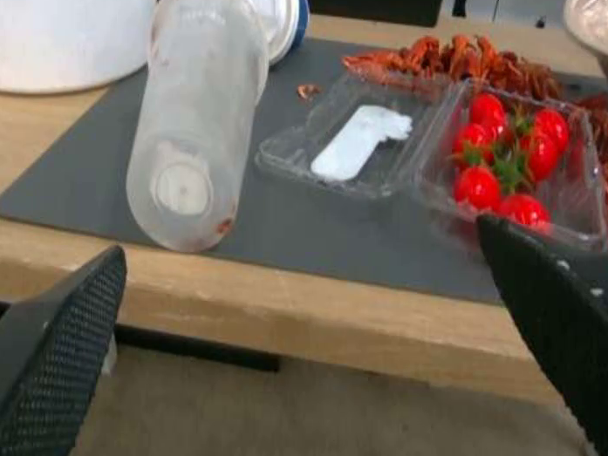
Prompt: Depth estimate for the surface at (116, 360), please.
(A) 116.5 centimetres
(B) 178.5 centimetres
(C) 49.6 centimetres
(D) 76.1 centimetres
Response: A

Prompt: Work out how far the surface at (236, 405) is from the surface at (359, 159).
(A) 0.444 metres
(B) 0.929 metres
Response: B

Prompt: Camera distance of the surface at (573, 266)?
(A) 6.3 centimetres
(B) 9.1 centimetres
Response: B

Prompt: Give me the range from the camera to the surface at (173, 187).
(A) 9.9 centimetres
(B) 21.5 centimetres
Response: B

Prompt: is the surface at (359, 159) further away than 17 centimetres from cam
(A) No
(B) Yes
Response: B

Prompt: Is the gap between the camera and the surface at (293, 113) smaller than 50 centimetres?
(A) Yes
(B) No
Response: A

